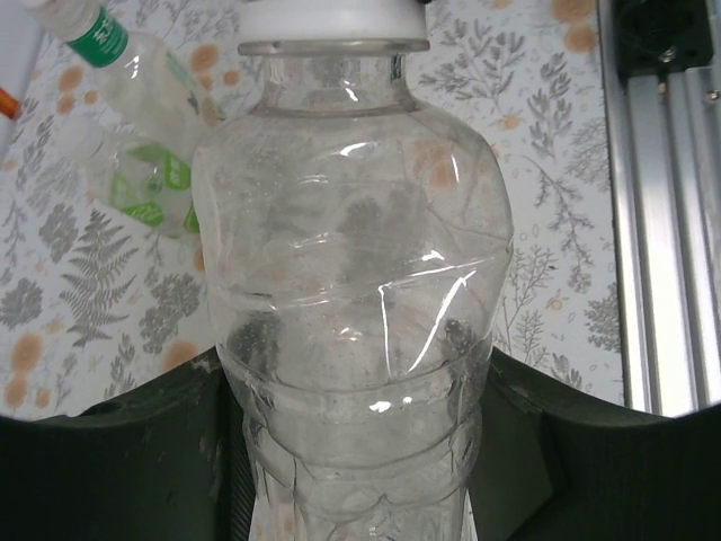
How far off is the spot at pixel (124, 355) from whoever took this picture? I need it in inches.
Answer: 17.3 in.
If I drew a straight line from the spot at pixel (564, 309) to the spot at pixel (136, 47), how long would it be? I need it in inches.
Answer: 15.7 in.
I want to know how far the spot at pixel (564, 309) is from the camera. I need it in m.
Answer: 0.346 m.
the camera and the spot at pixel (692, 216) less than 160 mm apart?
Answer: No.
